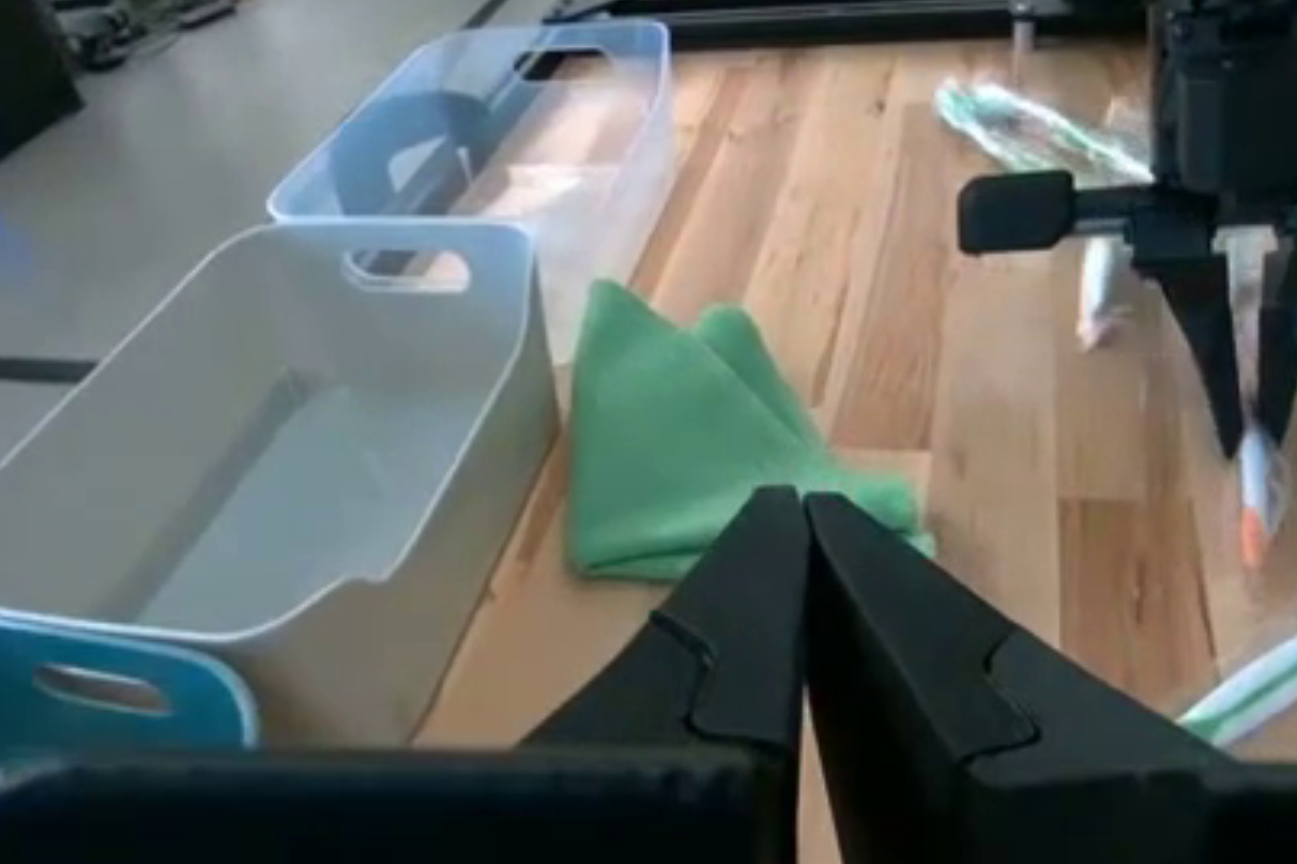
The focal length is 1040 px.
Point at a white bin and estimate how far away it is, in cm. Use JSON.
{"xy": [255, 505], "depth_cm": 40.8}
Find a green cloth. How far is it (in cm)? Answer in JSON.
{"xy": [695, 432], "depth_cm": 38.8}
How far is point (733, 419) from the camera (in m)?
0.393
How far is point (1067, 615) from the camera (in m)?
0.323
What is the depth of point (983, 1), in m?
0.673
